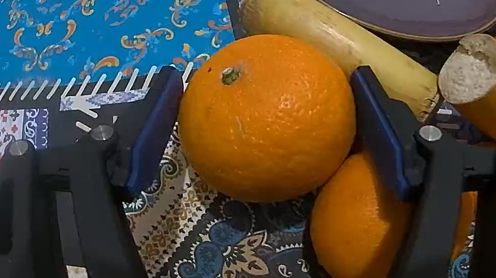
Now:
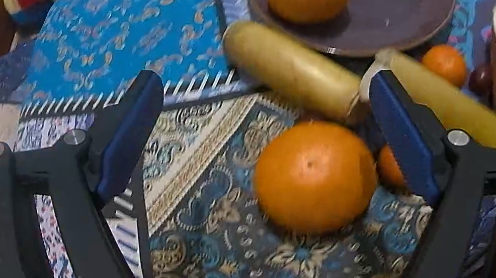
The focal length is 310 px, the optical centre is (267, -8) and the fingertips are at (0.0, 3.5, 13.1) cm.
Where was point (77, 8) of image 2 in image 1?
out of view
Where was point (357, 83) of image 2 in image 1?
[433, 76]
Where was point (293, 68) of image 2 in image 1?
[350, 51]
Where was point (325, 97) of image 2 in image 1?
[396, 91]
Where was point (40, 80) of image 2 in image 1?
out of view
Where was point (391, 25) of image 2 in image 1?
[442, 4]
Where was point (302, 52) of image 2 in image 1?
[356, 31]
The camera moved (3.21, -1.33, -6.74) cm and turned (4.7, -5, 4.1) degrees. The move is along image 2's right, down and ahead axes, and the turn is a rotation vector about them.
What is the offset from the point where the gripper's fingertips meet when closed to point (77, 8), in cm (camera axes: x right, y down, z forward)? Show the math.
Same point in image 1: out of view, so can't triangulate
Depth ≈ 29.5 cm
Right of the camera ≈ -20.9 cm
Down from the camera ≈ 1.7 cm
Offset = (right, down, depth) - fingertips = (-20.9, 1.7, 29.5) - (0.0, 3.5, 13.1) = (-20.9, -1.8, 16.4) cm
Between the fingers? no
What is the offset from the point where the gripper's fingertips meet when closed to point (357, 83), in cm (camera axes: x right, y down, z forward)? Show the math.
Same point in image 1: (433, 76)
Lens distortion: too large to triangulate
Depth ≈ 17.7 cm
Right of the camera ≈ 5.5 cm
Down from the camera ≈ 5.5 cm
Offset = (right, down, depth) - fingertips = (5.5, 5.5, 17.7) - (0.0, 3.5, 13.1) = (5.5, 2.0, 4.6) cm
Between the fingers? no
